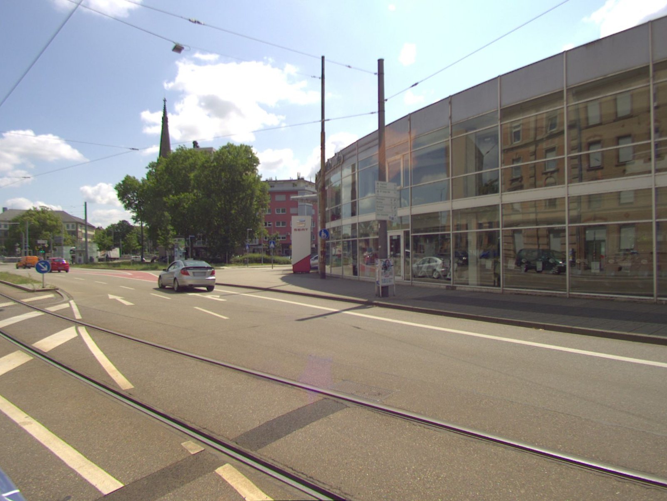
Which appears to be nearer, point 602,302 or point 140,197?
point 602,302

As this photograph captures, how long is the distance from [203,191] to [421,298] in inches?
2280

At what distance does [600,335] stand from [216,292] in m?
14.3

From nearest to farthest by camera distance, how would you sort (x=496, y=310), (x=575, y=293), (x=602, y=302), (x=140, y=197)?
(x=496, y=310)
(x=602, y=302)
(x=575, y=293)
(x=140, y=197)

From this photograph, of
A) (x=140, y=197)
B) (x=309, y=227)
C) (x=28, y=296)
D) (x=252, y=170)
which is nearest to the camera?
(x=28, y=296)

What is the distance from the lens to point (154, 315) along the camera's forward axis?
33.5 ft

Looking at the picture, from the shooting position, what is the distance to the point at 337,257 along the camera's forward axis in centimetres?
2945

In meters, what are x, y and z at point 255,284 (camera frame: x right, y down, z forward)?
(-4.14, 1.74, 21.77)

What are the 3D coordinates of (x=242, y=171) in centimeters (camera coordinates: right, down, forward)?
(-1422, -1194, 6410)

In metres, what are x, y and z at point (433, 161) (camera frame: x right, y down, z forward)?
(5.03, -4.36, 21.41)

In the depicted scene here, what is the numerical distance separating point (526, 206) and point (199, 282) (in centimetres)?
1268

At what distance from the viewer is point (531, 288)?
1352 centimetres

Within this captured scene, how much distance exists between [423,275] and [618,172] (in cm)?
771

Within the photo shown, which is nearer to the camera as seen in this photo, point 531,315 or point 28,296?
point 531,315

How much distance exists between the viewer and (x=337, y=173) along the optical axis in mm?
24468

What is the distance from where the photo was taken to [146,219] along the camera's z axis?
6698cm

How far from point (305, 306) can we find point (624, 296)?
8.65 metres

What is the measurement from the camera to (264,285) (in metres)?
21.0

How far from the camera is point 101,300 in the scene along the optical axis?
13847 mm

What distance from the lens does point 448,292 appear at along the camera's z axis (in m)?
15.2

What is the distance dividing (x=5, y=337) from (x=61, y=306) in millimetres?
5245

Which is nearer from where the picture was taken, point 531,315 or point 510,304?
point 531,315

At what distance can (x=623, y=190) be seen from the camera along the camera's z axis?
38.0ft
